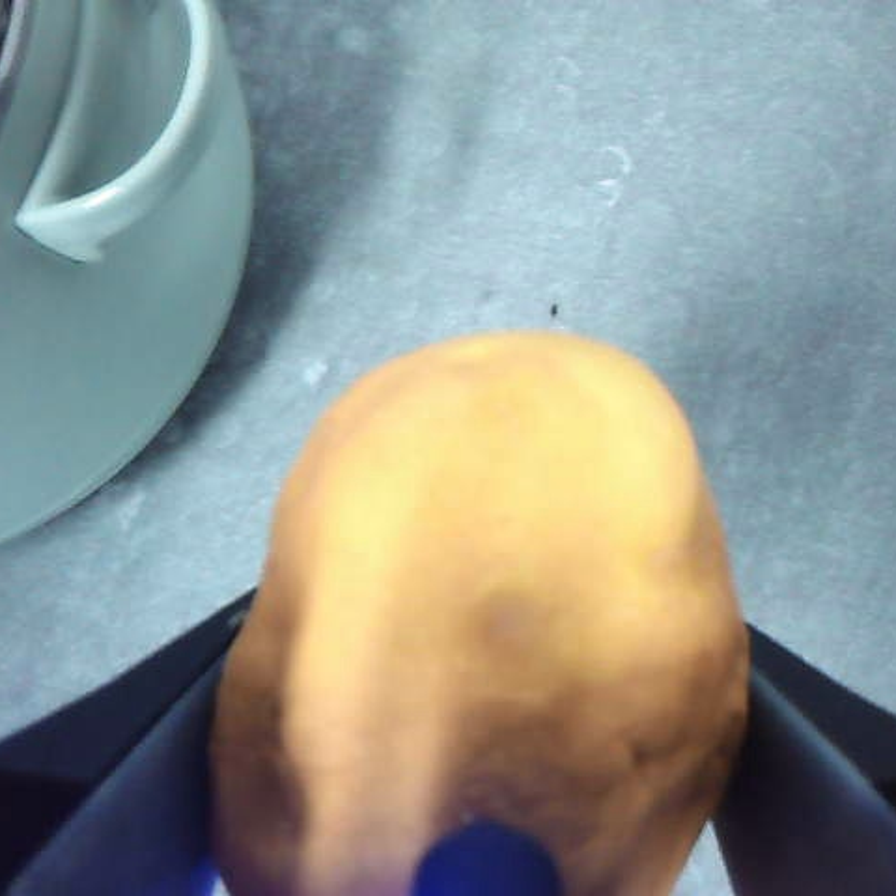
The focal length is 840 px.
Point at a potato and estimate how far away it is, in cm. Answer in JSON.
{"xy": [488, 618], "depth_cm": 7.8}
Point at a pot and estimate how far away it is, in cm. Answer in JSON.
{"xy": [51, 357], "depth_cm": 21.7}
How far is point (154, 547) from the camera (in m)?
0.299
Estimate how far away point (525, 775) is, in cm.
7.6
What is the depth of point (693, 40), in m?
0.298
